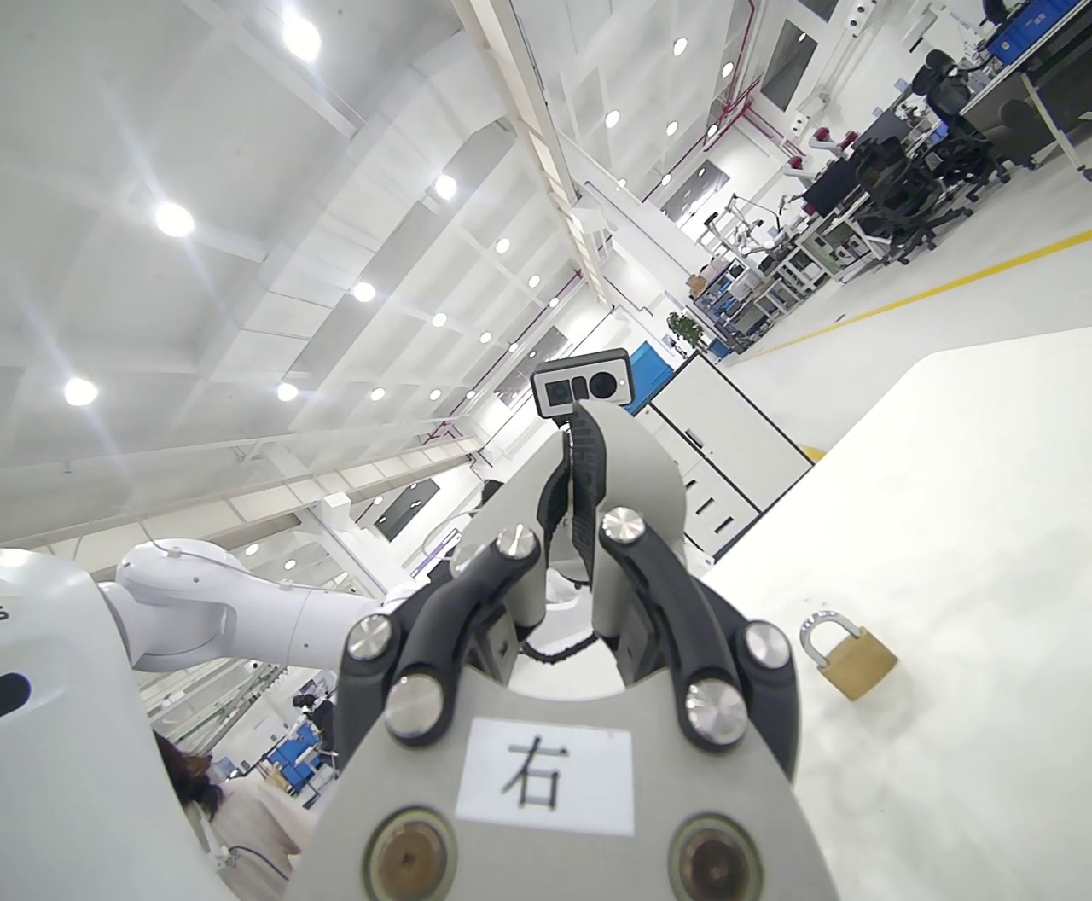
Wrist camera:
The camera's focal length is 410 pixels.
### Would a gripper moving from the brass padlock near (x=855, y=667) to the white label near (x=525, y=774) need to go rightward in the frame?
no

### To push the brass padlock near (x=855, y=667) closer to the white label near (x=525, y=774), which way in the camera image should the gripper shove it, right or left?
left

